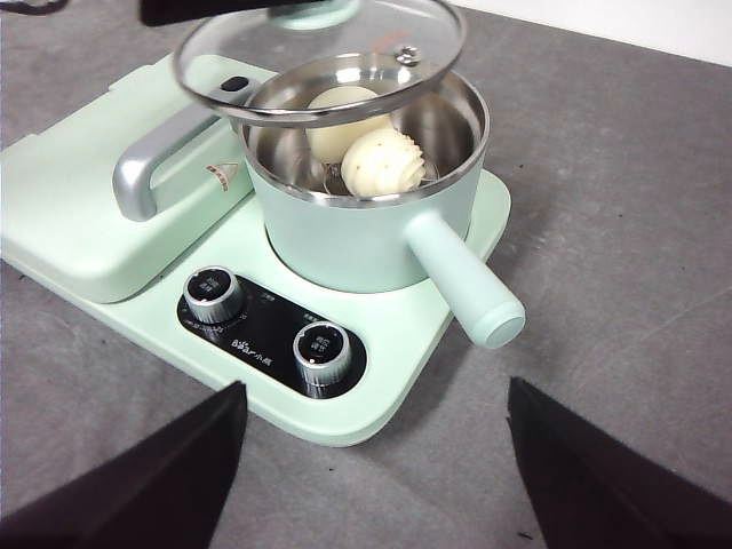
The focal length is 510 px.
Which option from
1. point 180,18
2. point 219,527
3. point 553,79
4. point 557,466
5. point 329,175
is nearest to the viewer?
point 557,466

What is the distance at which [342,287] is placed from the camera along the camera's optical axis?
34.1 cm

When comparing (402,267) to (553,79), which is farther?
(553,79)

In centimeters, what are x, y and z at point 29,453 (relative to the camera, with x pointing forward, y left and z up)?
(33.3, 22.3, -11.7)

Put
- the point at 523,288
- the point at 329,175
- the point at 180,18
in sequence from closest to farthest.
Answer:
1. the point at 180,18
2. the point at 329,175
3. the point at 523,288

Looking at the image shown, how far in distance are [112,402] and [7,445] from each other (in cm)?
6.8

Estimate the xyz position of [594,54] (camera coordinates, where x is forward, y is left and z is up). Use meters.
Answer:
(0.638, -0.269, 0.269)

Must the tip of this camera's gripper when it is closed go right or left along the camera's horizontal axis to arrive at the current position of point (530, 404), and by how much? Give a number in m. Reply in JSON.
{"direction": "right", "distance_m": 0.030}

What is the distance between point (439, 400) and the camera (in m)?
0.353

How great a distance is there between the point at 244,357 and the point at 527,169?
1.099 feet

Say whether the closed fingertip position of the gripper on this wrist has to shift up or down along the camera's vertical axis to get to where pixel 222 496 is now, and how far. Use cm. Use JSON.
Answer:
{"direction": "down", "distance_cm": 1.7}

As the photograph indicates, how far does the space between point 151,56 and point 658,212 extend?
1.993 feet

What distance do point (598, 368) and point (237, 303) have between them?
254 mm

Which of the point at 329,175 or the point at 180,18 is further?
the point at 329,175

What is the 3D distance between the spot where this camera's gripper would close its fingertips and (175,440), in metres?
0.048

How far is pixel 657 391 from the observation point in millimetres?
355

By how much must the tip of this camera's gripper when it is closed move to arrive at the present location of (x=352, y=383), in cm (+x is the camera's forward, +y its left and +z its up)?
(17.5, 1.4, -3.5)

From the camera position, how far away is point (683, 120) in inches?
21.58

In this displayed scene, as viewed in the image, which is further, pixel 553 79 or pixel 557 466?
pixel 553 79

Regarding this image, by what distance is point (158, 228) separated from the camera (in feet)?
1.116

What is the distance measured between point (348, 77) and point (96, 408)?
28.9 centimetres

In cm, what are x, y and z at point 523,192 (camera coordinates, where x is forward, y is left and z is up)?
(48.4, -13.9, 7.5)

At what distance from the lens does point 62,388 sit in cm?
36.1

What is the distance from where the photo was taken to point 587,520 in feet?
0.276

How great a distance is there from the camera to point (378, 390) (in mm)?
297

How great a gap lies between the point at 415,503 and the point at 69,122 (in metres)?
0.390

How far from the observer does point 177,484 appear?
89mm
